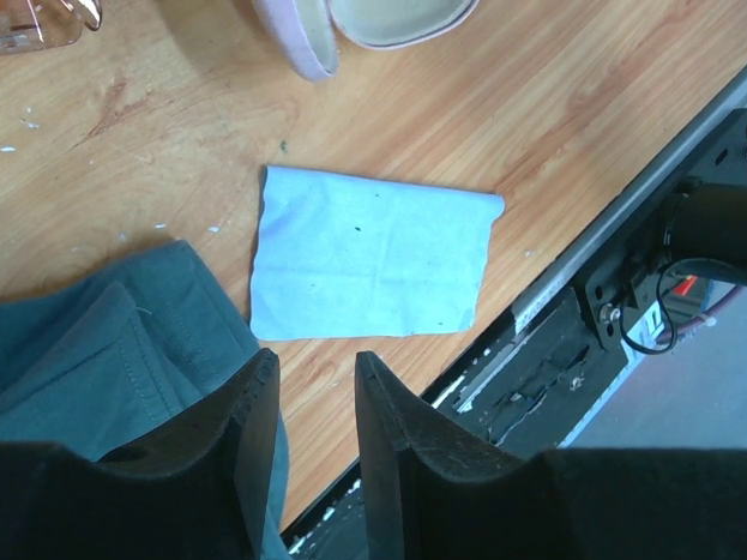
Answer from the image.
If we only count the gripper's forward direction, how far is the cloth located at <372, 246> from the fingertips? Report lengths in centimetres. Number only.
9.1
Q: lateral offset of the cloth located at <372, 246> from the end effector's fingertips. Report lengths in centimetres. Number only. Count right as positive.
+2.5
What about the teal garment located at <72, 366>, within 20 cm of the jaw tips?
yep
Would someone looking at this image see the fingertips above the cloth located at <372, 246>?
nope
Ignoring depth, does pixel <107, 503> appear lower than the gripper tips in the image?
yep
